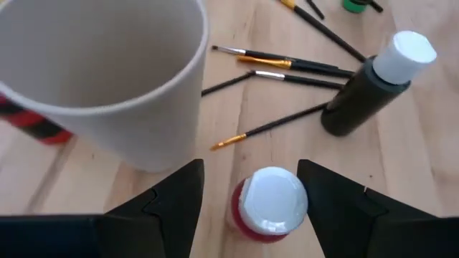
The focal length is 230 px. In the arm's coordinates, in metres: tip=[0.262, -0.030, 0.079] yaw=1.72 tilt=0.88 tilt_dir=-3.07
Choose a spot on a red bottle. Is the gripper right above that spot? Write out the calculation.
Red bottle: at (269, 204)
Where the gripper would land: (252, 171)
Error right in the picture: about 0.005 m
Error up in the picture: about -0.017 m
Picture right, in the arm's axes = (cos(yaw), sin(yaw)) = (cos(1.72), sin(1.72)) = (-0.149, 0.989)
Picture up, in the arm's axes = (-sin(yaw), cos(yaw)) = (-0.989, -0.149)
Move = error right * picture right + error up * picture up = 0.005 * (-0.149, 0.989) + (-0.017) * (-0.989, -0.149) = (0.016, 0.007) m
New position = tip + move = (0.262, -0.030) + (0.016, 0.007) = (0.278, -0.023) m
Length of the move = sqrt(0.016^2 + 0.007^2) = 0.017 m
Lined up (within 0.02 m)? 0.017 < 0.02, so yes
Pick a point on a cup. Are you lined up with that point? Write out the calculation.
Cup: at (100, 79)
Where the gripper would land: (252, 171)
Error right in the picture: about -0.092 m
Error up in the picture: about 0.064 m
Picture right, in the arm's axes = (cos(yaw), sin(yaw)) = (cos(1.72), sin(1.72)) = (-0.149, 0.989)
Picture up, in the arm's axes = (-sin(yaw), cos(yaw)) = (-0.989, -0.149)
Move = error right * picture right + error up * picture up = -0.092 * (-0.149, 0.989) + 0.064 * (-0.989, -0.149) = (-0.050, -0.101) m
New position = tip + move = (0.262, -0.030) + (-0.050, -0.101) = (0.212, -0.131) m
Length of the move = sqrt((-0.050)^2 + (-0.101)^2) = 0.113 m
Lined up (within 0.02 m)? 0.113 >= 0.02, so no
